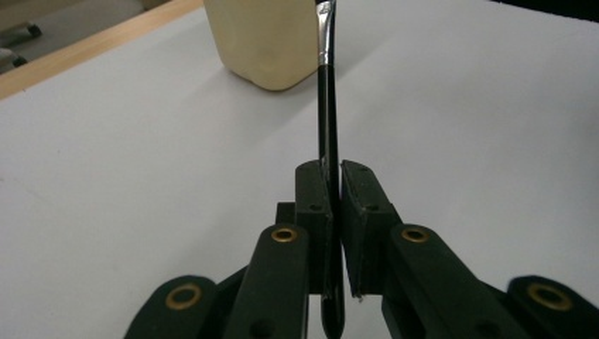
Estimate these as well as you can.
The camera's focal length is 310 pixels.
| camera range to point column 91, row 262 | 0.17 meters |
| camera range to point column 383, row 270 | 0.08 meters |
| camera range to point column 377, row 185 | 0.09 meters |
